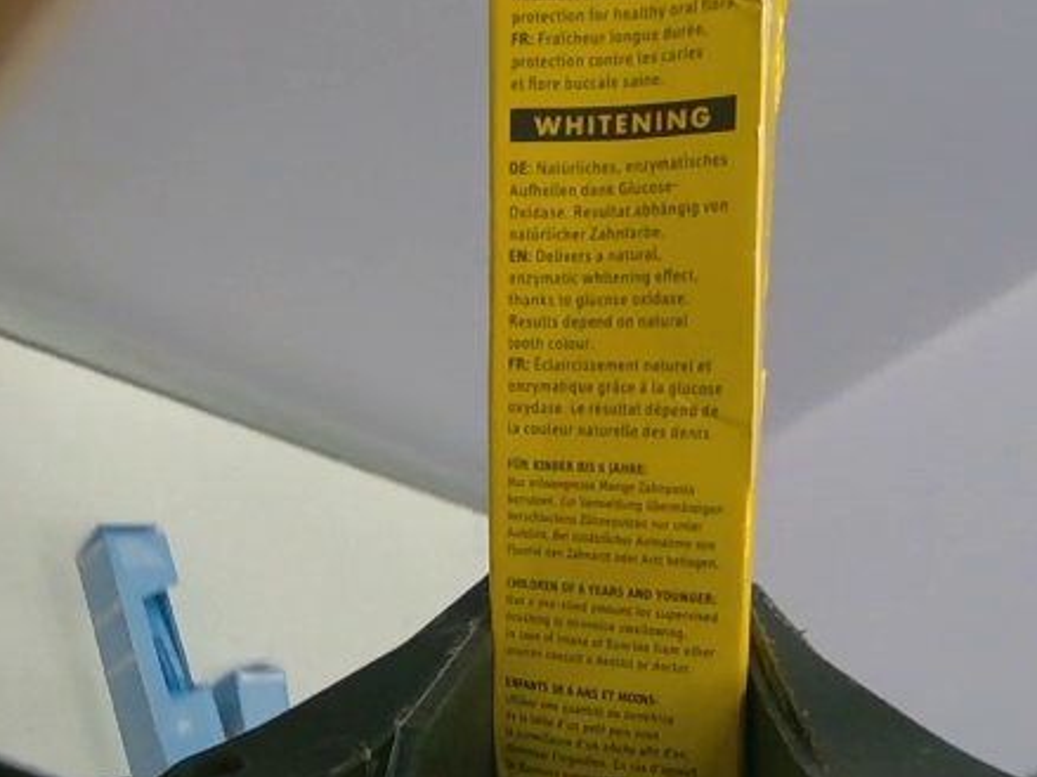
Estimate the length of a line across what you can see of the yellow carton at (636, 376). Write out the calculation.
Physical size ≈ 3.3 cm
Endpoints: (492, 376), (761, 376)
Size in pixels = 761 - 492 = 269 px
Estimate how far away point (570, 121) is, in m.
0.105
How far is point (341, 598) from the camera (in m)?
0.673
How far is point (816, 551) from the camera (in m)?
0.882
